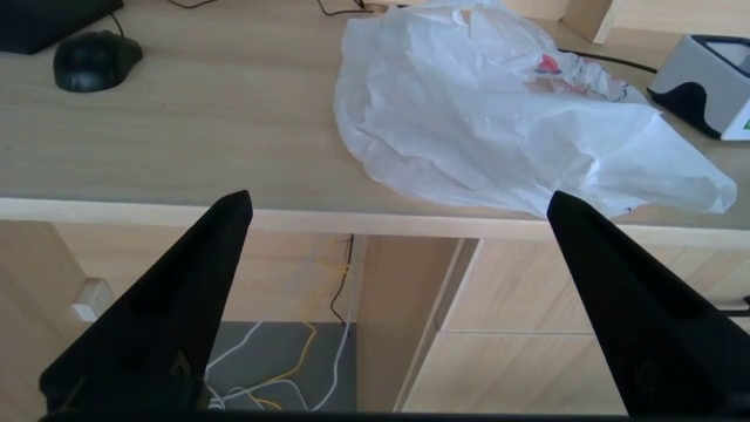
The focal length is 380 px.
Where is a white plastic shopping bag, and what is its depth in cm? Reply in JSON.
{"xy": [488, 122], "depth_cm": 21.9}
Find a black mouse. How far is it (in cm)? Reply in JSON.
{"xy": [97, 56], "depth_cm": 34.8}
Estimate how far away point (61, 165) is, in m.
0.28
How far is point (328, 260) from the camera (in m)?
1.05
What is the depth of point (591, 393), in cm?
52.1
